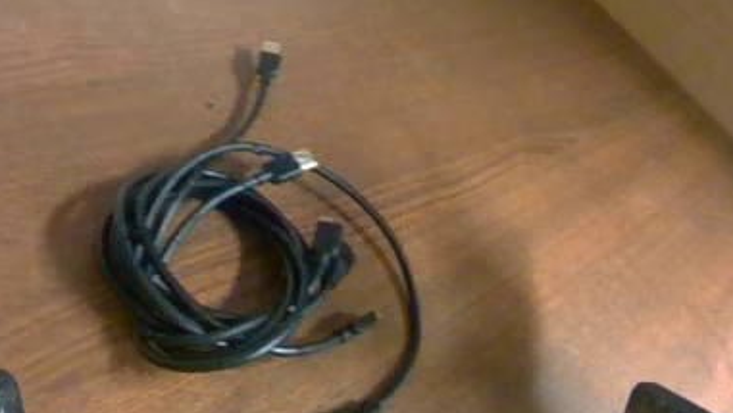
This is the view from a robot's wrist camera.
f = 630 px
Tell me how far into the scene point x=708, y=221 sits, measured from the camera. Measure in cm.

~67.6 cm

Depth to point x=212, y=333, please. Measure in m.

~0.281 m

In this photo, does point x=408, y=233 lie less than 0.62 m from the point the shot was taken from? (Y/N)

Y

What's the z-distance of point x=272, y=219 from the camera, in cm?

~35.5 cm

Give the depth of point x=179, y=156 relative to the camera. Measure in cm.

~36.8 cm

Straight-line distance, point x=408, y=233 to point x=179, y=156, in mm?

~161 mm

